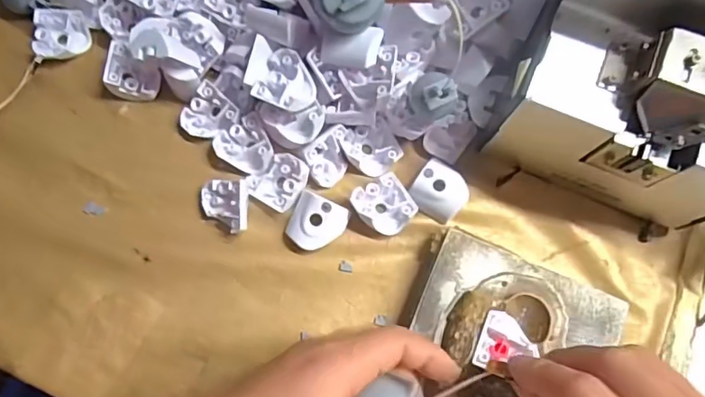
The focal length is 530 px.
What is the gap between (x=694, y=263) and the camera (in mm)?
325

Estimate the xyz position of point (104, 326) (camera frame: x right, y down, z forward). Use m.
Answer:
(-0.142, 0.073, 0.289)

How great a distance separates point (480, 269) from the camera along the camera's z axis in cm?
29.0

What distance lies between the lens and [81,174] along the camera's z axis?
1.023 ft

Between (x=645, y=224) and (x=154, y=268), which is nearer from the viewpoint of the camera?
(x=154, y=268)

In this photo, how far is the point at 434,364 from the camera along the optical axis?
0.243 meters

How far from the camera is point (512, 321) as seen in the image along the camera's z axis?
0.914ft

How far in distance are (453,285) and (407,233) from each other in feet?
0.151

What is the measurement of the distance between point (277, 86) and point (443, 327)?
162 mm

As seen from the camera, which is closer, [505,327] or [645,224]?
[505,327]

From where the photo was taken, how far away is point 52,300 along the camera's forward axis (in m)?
0.290

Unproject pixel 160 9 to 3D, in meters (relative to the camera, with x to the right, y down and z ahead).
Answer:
(-0.118, -0.115, 0.319)

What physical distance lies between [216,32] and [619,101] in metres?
0.226

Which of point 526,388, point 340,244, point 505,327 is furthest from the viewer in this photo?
point 340,244

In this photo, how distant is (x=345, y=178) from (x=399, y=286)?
2.88 inches

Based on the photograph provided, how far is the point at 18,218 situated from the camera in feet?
0.992

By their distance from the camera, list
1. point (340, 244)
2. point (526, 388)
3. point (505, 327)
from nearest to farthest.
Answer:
point (526, 388)
point (505, 327)
point (340, 244)

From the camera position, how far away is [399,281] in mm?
308

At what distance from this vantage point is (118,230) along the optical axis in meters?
0.303

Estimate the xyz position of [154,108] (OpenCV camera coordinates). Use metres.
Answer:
(-0.127, -0.057, 0.331)

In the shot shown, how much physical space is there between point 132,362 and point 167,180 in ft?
0.353

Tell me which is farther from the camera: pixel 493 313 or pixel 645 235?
pixel 645 235

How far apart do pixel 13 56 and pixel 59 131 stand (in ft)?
0.252
